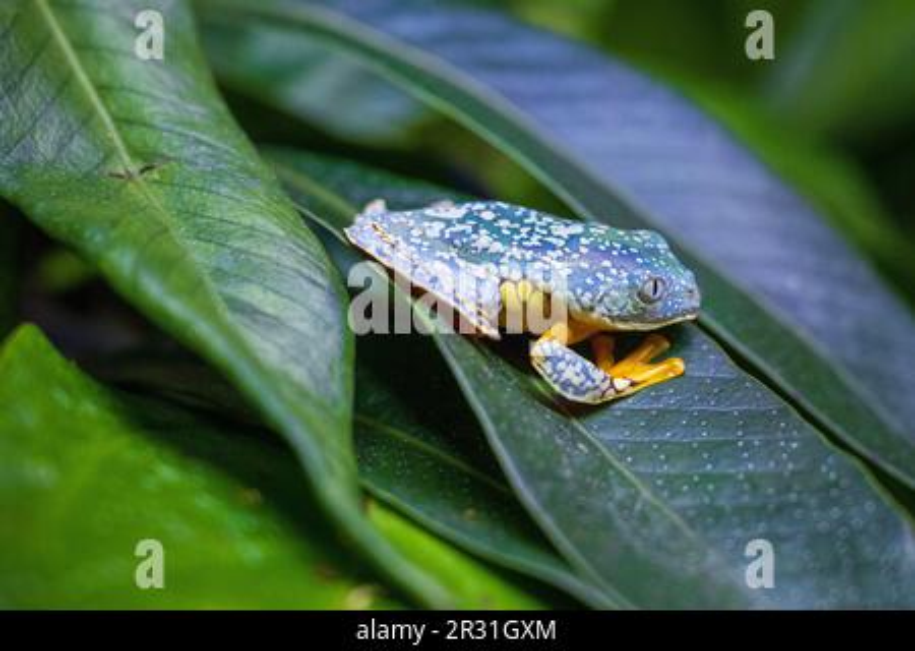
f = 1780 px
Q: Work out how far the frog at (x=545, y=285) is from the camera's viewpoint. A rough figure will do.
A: About 29 centimeters
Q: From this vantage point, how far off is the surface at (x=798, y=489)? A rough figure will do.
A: About 25 centimeters
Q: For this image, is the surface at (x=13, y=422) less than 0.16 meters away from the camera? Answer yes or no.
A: No
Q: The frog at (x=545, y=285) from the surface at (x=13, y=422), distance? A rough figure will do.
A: About 9 centimeters
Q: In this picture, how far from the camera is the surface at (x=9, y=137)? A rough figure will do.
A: About 27 centimeters
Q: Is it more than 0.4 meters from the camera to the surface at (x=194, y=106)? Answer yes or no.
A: No
